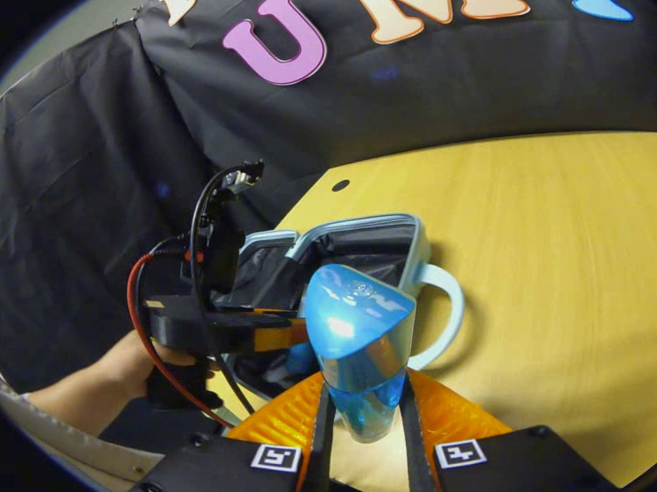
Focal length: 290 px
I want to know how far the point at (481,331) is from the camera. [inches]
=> 11.1 inches
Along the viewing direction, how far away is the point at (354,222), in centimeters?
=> 45.6 centimeters
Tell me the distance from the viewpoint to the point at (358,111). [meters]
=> 0.653 meters
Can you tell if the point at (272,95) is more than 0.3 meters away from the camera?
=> yes
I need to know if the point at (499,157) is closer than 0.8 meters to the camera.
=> yes
